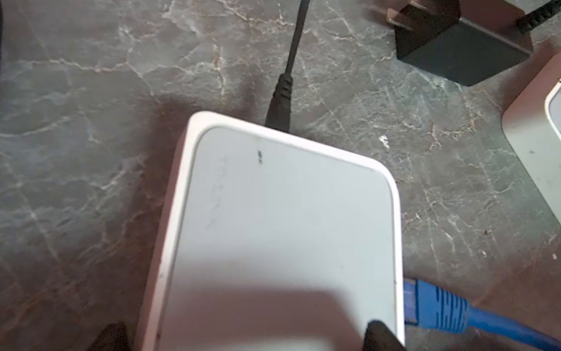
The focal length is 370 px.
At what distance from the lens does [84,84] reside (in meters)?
0.108

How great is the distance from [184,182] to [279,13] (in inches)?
3.60

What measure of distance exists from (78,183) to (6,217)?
1.9 centimetres

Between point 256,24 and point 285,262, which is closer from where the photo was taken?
point 285,262

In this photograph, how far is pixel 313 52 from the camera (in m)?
0.158

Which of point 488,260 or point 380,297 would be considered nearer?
point 380,297

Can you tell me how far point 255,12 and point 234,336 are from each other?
0.366 ft

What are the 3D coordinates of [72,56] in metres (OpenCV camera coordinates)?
(-0.065, -0.034, 0.108)

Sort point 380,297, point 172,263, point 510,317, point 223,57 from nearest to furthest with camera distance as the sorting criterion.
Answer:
point 172,263 → point 380,297 → point 223,57 → point 510,317

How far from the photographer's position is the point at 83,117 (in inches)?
4.20

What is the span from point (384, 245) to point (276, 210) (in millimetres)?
37

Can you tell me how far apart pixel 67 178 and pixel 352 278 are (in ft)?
0.276

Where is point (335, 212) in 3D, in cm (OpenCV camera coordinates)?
(1.5, 0.9, 11.2)

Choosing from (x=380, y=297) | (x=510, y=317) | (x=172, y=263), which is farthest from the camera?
(x=510, y=317)

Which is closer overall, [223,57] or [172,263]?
[172,263]

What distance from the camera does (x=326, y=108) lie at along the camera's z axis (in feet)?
0.507

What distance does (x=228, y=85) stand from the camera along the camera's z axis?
13.4 centimetres

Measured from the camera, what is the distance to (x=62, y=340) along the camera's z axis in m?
0.095

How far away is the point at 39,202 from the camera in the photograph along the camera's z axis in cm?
9.7

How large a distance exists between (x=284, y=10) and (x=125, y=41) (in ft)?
0.229

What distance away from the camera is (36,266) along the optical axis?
0.094 meters

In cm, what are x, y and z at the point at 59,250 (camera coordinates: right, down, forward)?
(-5.9, 1.8, 9.7)

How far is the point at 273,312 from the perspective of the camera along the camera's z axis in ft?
0.319
